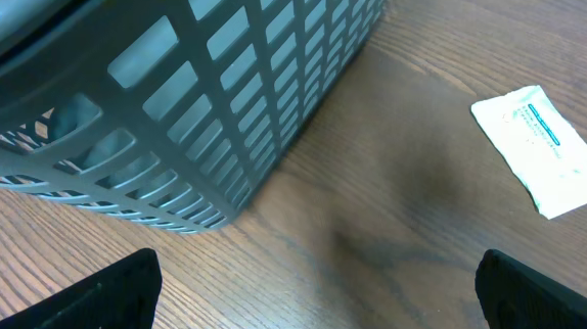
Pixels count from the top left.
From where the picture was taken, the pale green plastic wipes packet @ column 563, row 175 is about 12.3 inches away.
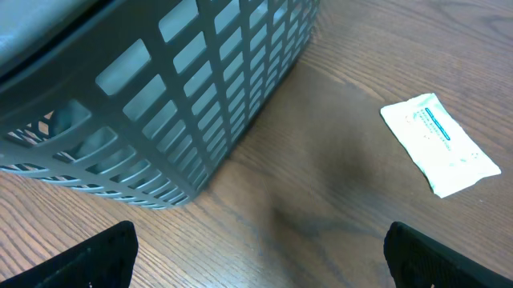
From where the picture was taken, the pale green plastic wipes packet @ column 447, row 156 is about 12.5 inches away.
